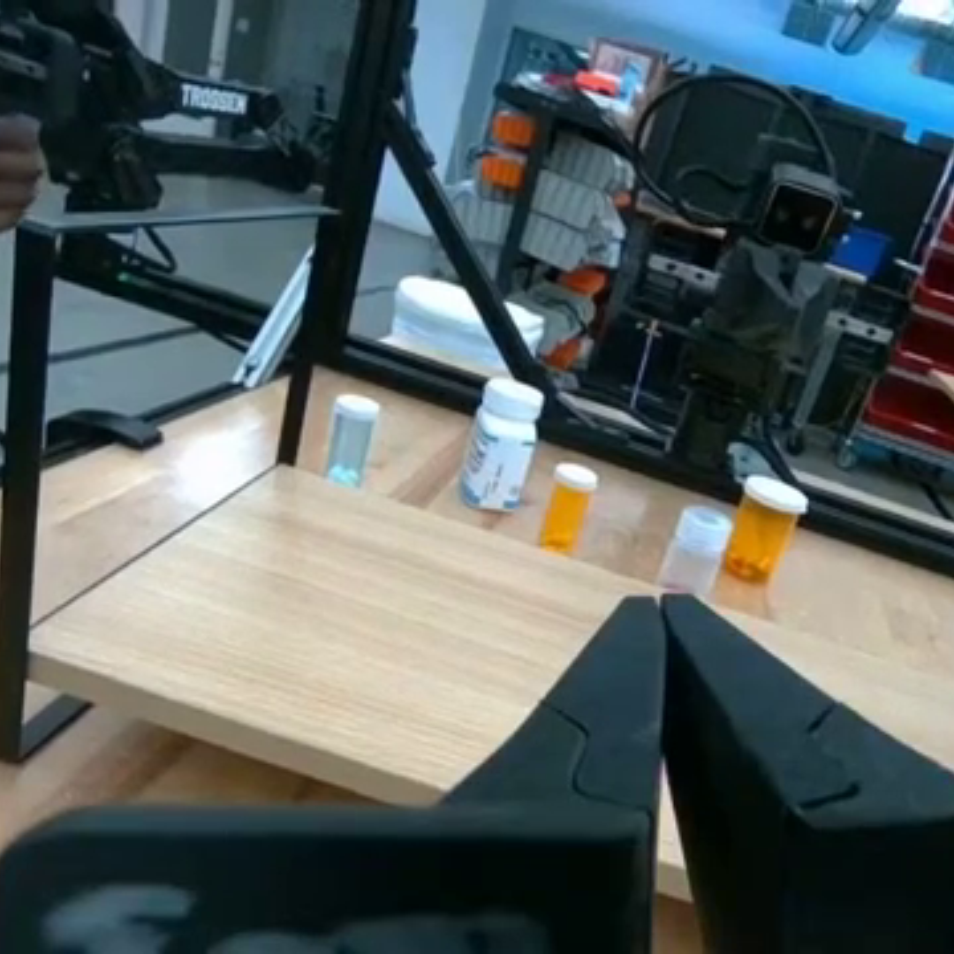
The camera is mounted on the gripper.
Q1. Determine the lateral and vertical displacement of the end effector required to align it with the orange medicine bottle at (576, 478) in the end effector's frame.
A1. 9 mm to the left and 126 mm down

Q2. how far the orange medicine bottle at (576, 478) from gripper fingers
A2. 415 mm

